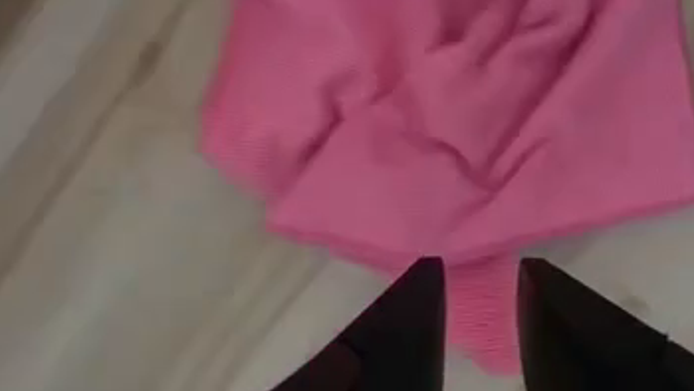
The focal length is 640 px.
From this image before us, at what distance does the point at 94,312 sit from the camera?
317mm

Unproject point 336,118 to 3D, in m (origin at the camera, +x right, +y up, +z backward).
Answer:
(-0.004, 0.033, -0.275)

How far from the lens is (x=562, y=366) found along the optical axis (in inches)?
3.08

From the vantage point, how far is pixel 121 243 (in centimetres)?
30.8

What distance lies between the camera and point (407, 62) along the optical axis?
0.877ft

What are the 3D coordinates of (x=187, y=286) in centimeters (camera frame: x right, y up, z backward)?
(-7.3, -4.2, -31.1)

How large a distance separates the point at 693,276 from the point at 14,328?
32.3 cm

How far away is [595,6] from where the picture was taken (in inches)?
10.05

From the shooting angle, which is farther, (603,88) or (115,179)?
(115,179)

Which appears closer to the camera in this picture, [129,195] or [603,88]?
[603,88]

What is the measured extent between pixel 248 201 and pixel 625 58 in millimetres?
178

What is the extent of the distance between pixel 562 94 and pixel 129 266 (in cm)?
21.0

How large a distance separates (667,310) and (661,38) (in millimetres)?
132

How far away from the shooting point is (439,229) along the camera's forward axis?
26.7 centimetres

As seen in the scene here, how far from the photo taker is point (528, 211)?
271 millimetres

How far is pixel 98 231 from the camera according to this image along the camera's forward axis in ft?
1.01

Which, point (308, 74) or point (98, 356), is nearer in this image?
point (308, 74)

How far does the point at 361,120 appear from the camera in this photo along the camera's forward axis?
26.8 centimetres

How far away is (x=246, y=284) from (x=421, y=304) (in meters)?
0.23

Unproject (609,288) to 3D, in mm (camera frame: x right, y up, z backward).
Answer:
(127, -45, -298)

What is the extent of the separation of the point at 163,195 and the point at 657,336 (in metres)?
0.26
